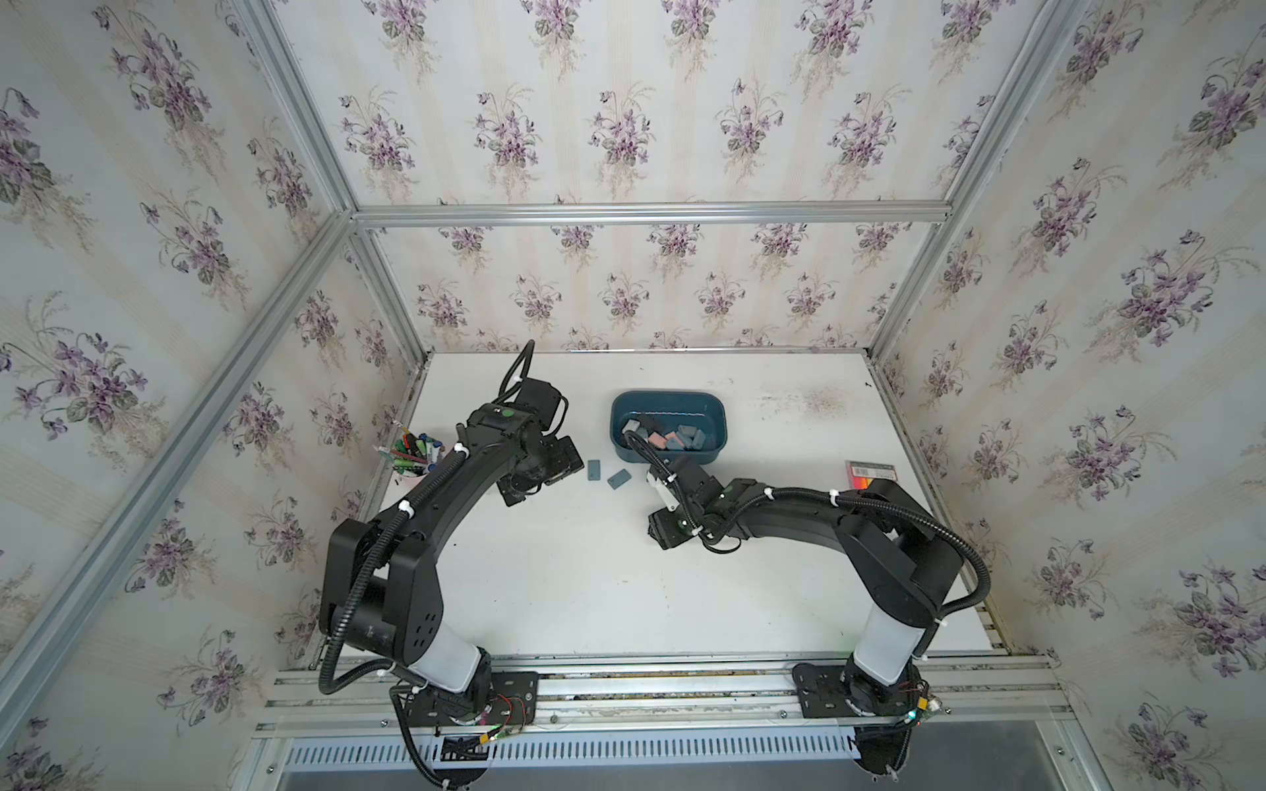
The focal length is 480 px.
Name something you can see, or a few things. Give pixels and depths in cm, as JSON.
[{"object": "white slotted cable duct", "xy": [312, 755], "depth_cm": 69.4}, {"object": "coloured pens in cup", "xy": [408, 451], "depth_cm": 89.8}]
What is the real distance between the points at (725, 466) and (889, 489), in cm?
51.0
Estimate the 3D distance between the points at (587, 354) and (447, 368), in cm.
34.8
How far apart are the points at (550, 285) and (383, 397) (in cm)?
45.8
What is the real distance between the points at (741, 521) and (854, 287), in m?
0.742
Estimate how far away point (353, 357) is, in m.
0.994
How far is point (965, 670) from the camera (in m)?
0.780
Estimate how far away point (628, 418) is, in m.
1.064
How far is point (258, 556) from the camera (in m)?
0.737
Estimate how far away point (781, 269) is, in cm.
110.4
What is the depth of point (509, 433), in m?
0.586
